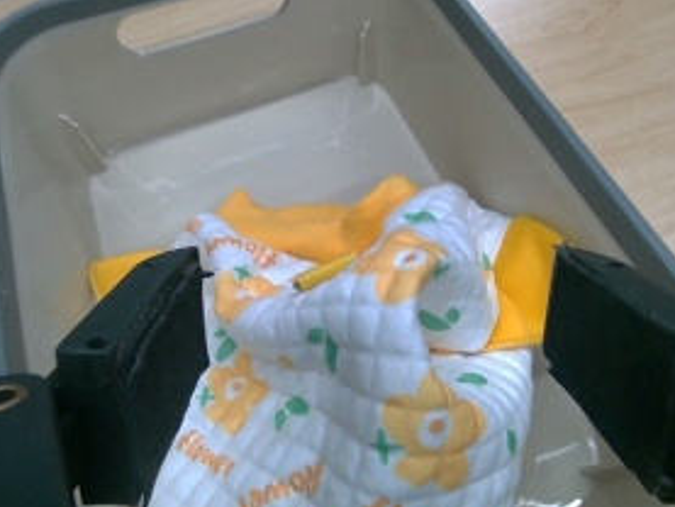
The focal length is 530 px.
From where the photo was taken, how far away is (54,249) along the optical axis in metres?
0.20

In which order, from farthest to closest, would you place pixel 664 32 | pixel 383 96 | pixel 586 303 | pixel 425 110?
pixel 664 32 → pixel 383 96 → pixel 425 110 → pixel 586 303

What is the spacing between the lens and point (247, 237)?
0.21m

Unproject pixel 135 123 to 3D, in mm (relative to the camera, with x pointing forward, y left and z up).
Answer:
(274, 106, 69)

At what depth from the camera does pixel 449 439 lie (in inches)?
4.94

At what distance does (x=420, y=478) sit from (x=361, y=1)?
0.743 ft

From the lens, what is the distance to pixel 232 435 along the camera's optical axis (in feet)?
0.56

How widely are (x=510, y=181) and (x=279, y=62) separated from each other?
14.2cm

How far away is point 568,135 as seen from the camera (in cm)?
18.0

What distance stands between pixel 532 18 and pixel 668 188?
0.459 ft

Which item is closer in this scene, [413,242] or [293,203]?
[413,242]

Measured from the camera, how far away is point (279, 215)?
0.766 feet

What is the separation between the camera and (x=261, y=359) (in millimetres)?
175

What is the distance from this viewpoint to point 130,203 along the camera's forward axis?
270mm

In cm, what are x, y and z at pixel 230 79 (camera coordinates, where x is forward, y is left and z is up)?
(27.9, 5.7, 9.3)

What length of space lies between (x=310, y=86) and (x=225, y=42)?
5.9cm

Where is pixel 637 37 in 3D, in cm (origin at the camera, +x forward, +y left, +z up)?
(32.8, -18.4, 13.3)

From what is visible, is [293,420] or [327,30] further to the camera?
[327,30]

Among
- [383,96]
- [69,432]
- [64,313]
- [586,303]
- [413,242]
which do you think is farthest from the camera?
[383,96]

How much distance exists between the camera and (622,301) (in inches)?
3.20

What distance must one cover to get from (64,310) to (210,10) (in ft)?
0.53

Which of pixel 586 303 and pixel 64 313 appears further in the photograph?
pixel 64 313

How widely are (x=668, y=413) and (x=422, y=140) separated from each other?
22.3cm
